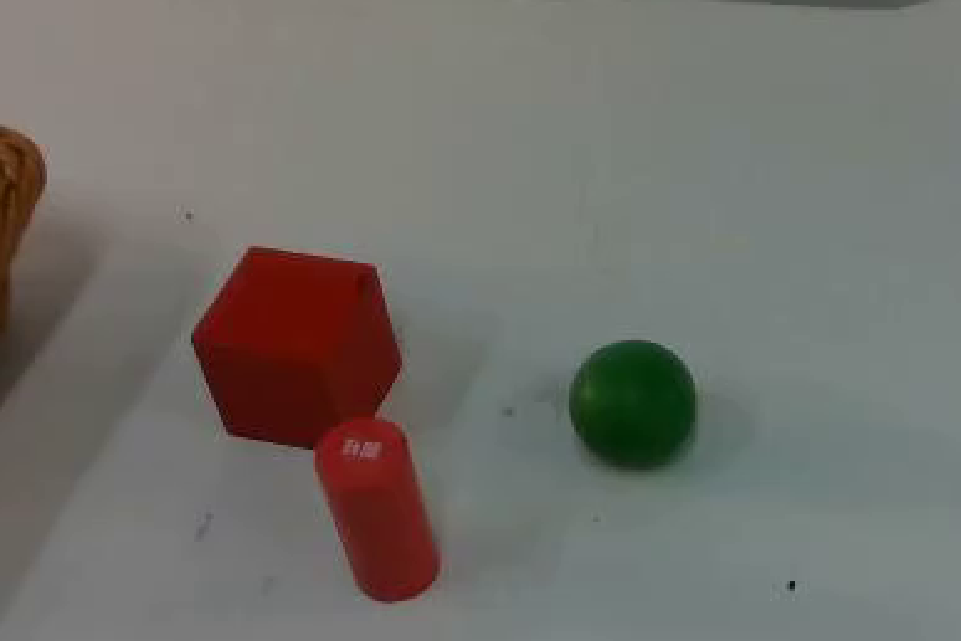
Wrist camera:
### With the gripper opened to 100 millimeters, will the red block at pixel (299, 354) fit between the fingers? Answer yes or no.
Yes.

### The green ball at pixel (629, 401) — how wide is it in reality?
43 millimeters.

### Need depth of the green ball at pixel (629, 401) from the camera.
508 millimeters.

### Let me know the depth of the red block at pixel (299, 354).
506 millimeters.

